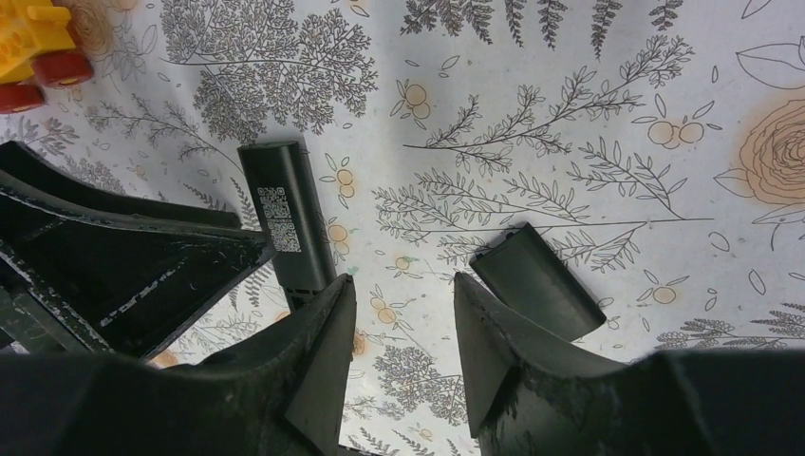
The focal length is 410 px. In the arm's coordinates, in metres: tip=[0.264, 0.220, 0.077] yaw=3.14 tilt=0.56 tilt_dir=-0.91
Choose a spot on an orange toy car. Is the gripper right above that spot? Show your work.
Orange toy car: at (40, 54)
Going straight down, the gripper lands at: (457, 211)
Error right in the picture: about -0.244 m
Error up in the picture: about 0.076 m
Picture right, in the arm's axes = (cos(yaw), sin(yaw)) = (cos(3.14), sin(3.14)) = (-1.000, 0.002)
Picture up, in the arm's axes = (-sin(yaw), cos(yaw)) = (-0.002, -1.000)
Move = error right * picture right + error up * picture up = -0.244 * (-1.000, 0.002) + 0.076 * (-0.002, -1.000) = (0.244, -0.076) m
Target = tip + move = (0.264, 0.220) + (0.244, -0.076) = (0.508, 0.144) m
Distance to move = sqrt(0.244^2 + (-0.076)^2) = 0.256 m
Lined up (within 0.02 m)? 0.256 >= 0.02, so no
